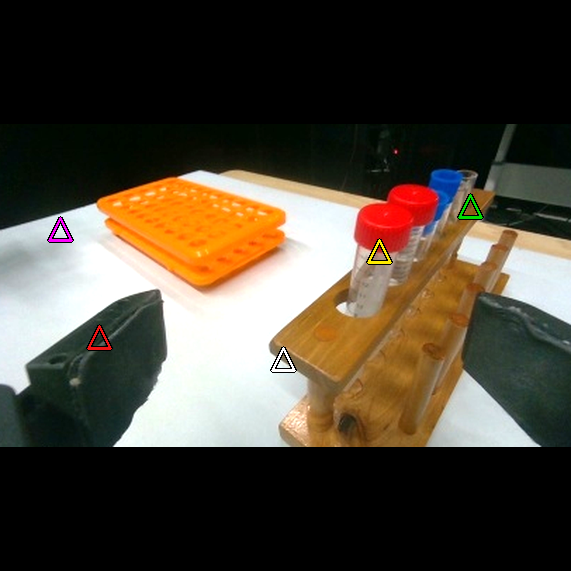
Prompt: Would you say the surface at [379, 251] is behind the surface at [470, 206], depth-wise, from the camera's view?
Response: no

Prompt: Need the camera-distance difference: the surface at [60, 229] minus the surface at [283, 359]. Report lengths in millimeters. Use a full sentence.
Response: How much farther the surface at [60, 229] is than the surface at [283, 359] from the camera: 319 millimeters.

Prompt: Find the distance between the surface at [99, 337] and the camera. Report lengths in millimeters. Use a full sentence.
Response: Along the camera's viewing axis, the surface at [99, 337] is 61 millimeters out.

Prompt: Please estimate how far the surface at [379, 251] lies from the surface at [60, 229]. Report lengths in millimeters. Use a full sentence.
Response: The segment joining the surface at [379, 251] and the surface at [60, 229] has a length of 503 millimeters.

